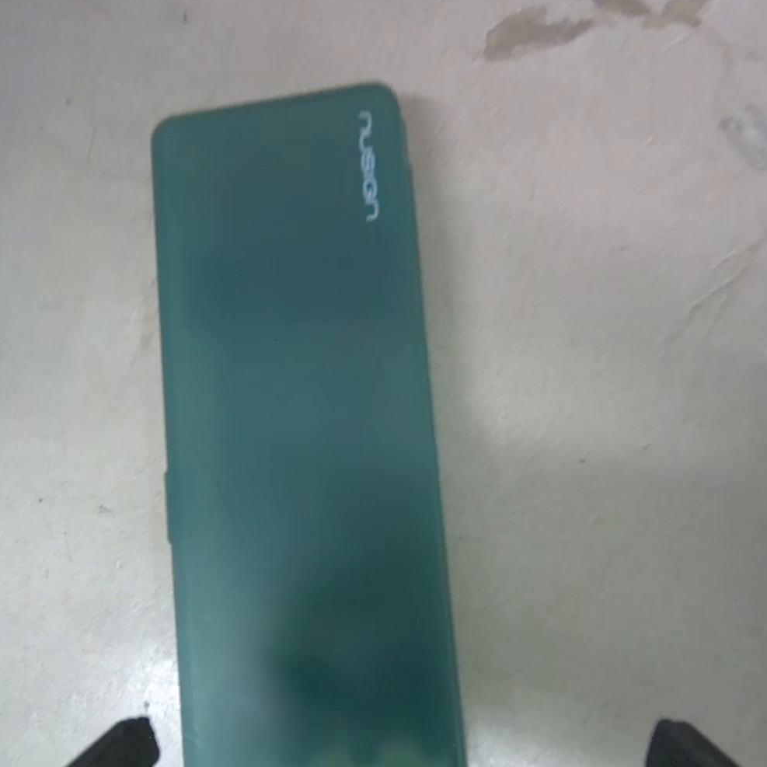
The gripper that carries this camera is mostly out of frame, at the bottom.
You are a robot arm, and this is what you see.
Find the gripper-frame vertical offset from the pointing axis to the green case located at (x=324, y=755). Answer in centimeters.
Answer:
3.3 cm down
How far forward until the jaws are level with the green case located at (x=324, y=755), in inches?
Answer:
1.0 in
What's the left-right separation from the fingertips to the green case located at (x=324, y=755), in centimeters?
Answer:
2.0 cm left
